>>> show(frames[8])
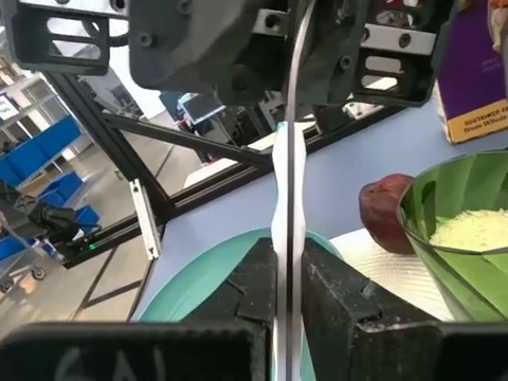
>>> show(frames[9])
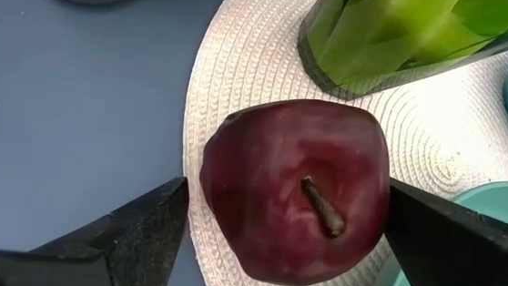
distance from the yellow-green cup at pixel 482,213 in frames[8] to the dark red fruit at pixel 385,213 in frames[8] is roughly 78 millimeters
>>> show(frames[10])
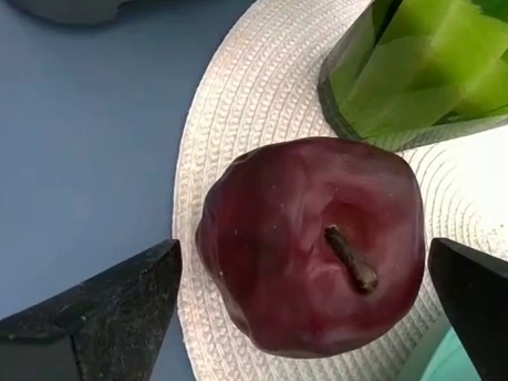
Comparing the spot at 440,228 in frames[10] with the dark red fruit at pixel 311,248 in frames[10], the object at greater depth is the spot at 440,228 in frames[10].
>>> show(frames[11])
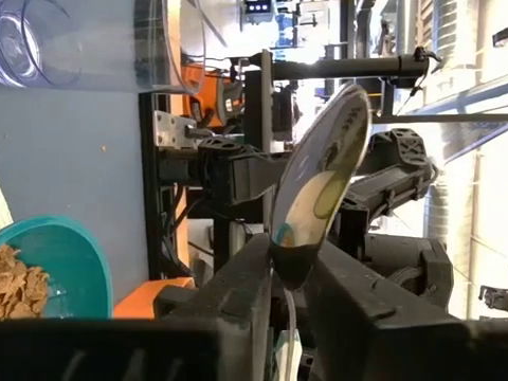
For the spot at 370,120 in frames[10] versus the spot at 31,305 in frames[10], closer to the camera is the spot at 31,305 in frames[10].
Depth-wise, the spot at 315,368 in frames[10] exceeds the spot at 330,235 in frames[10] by 62 millimeters.
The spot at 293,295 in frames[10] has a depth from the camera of 84 millimeters.
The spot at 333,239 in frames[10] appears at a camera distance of 87 millimeters.
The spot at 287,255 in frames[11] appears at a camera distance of 91 millimeters.
